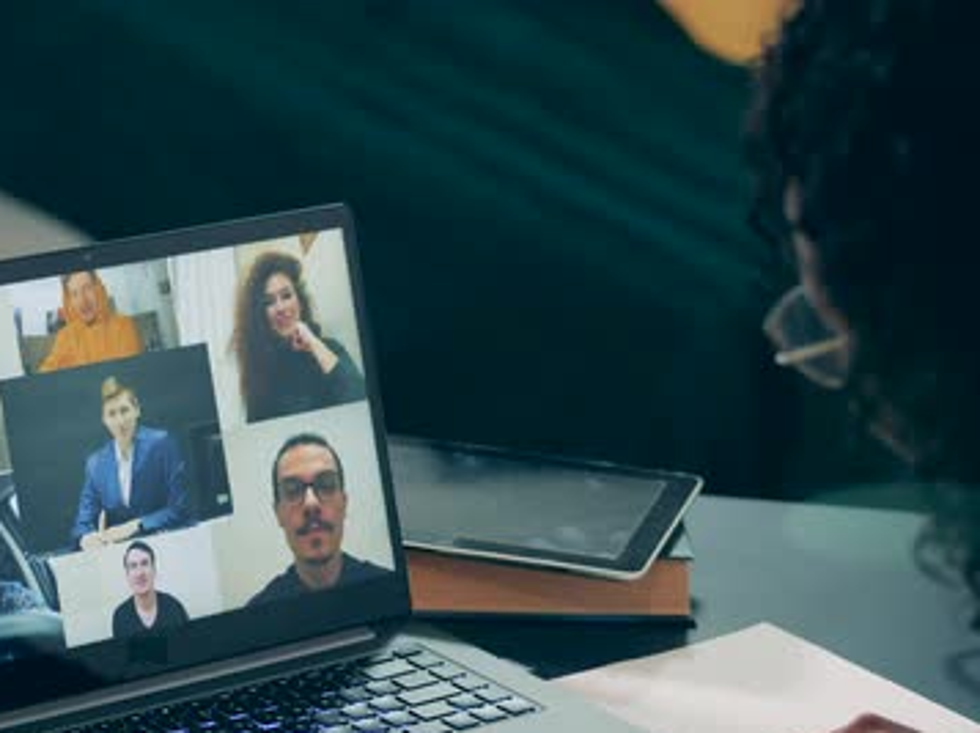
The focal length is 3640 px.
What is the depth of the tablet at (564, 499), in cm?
234.1
